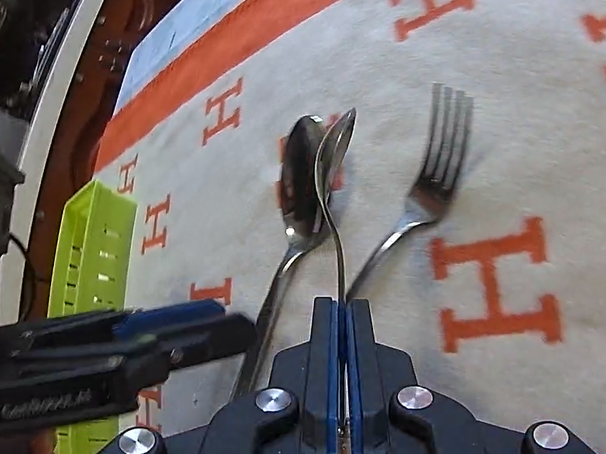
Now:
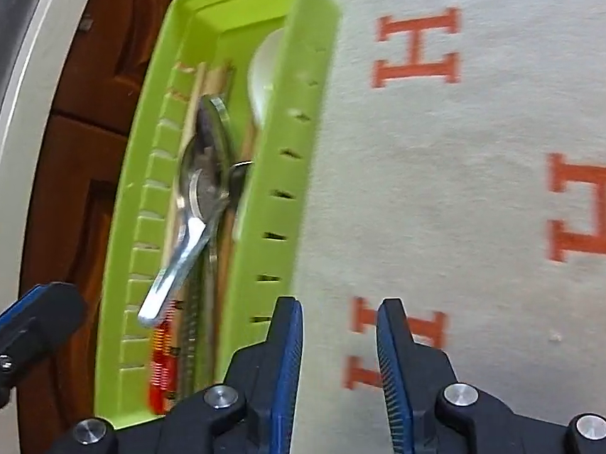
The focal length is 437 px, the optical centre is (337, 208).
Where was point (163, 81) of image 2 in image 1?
[65, 260]
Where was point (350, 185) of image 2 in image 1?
hidden
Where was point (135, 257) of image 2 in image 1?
hidden
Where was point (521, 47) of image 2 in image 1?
[204, 207]
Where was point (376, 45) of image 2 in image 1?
[152, 223]
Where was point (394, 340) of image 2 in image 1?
on the gripper
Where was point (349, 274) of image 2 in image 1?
hidden
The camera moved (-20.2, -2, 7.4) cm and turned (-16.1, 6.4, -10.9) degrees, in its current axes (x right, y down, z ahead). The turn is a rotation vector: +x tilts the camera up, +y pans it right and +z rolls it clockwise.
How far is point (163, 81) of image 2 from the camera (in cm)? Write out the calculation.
Match in image 1: (65, 260)
Lens distortion: too large to triangulate
Depth by eye ≈ 27.2 cm
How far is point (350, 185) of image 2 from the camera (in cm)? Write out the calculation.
Match in image 1: hidden, so can't triangulate
Depth by eye ≈ 22.6 cm
